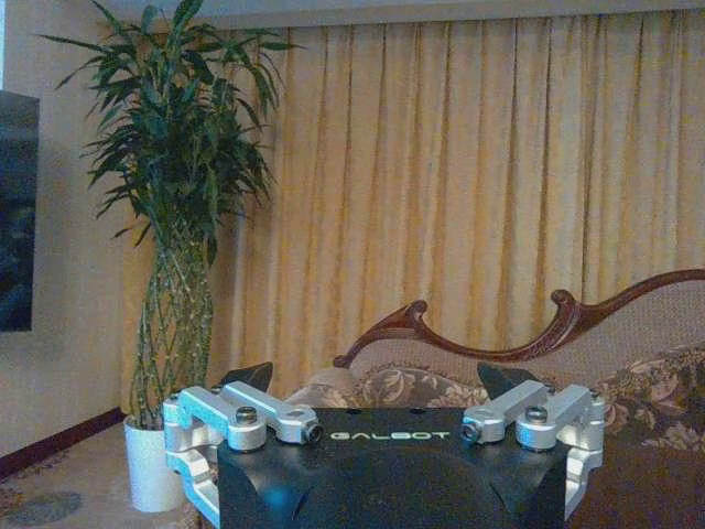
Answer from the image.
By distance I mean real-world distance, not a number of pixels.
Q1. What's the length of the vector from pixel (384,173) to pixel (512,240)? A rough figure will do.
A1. 0.76 meters

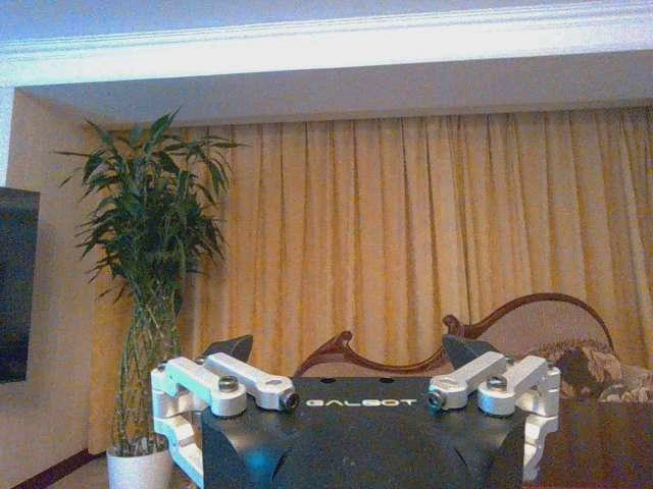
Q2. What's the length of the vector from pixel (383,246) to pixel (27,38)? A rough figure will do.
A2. 2.37 meters

